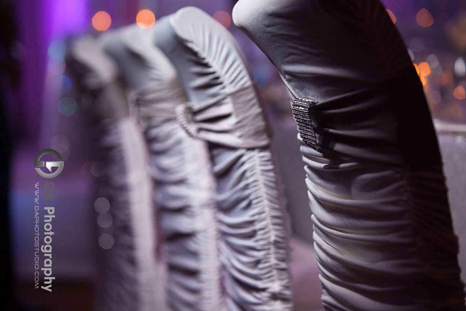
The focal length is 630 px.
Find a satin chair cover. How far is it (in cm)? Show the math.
Pixel: (119, 185)
Edges: (95, 39), (138, 308)
Span in the image = sqrt((138 - 95)**2 + (308 - 39)**2) = 272 px
Actual span ~ 56.0 cm
Distance from the camera = focal length * actual span / span in the image = 630 * 56.0 / 272 = 129.7 cm
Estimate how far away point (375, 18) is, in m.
0.683
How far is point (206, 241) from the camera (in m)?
1.063
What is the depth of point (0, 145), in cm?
142.3
